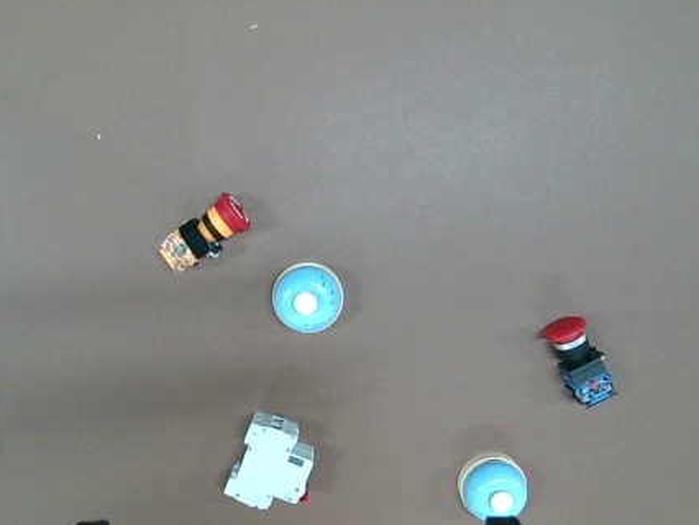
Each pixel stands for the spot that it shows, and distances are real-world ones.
The distance separating pixel x=366, y=227 and pixel x=79, y=394 is roughly 311 mm.
Pixel x=54, y=471 sits 592 mm from the camera.
The distance between the lens and pixel x=322, y=260 is 579 mm.
From the viewpoint of this photo, pixel x=27, y=73 is 557 mm away.
